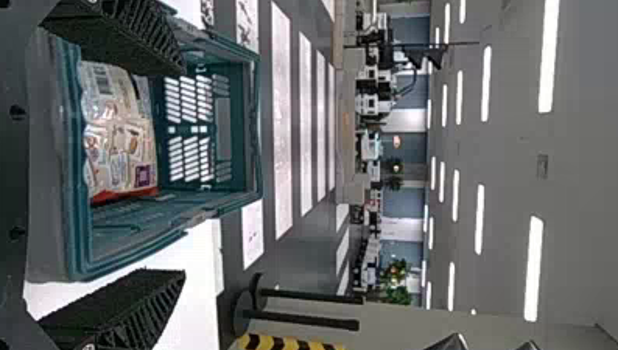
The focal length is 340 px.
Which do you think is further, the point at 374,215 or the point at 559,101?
the point at 374,215

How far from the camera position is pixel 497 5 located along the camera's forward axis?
5.286m

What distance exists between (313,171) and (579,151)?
297.1 cm

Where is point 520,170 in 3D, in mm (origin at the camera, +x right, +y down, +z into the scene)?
(2701, -60, 4263)

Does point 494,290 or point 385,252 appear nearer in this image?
point 494,290

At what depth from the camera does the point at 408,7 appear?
1313.8 cm

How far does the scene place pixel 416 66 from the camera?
6.207 meters

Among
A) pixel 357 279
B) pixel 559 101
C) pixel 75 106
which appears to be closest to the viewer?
pixel 75 106

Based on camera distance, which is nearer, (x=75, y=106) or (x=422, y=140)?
(x=75, y=106)

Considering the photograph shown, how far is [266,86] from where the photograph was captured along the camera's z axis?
2978mm

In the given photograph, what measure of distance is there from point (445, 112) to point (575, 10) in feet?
22.868

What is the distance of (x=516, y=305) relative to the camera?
4241 mm

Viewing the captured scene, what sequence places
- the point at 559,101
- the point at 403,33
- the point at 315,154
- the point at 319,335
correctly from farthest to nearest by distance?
the point at 403,33 → the point at 315,154 → the point at 559,101 → the point at 319,335

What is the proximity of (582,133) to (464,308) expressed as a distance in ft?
16.691

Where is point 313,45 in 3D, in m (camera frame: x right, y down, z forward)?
(0.063, -1.777, 4.615)

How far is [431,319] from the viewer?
277.2cm

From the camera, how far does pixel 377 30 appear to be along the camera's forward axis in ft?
27.255

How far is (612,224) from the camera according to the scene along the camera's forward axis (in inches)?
97.74

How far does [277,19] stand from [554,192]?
323.2cm

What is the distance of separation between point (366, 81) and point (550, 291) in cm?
673.2

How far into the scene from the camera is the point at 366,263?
10333 mm

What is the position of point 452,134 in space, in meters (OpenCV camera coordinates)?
(3.808, -1.081, 8.929)

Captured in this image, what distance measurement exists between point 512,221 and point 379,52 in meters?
6.331
